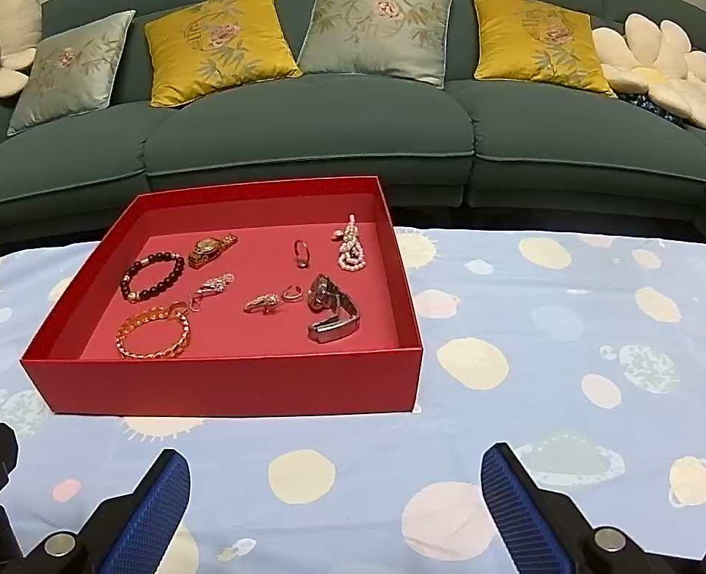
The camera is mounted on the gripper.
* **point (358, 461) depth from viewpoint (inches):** 8.9
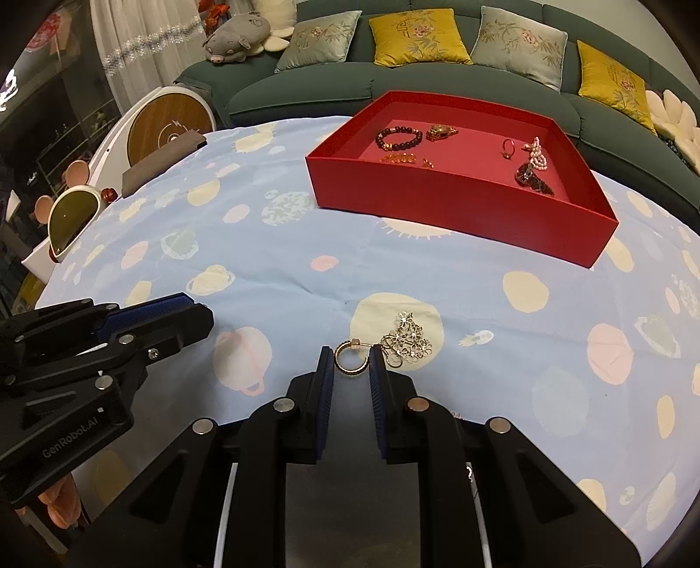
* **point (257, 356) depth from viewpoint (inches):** 5.9
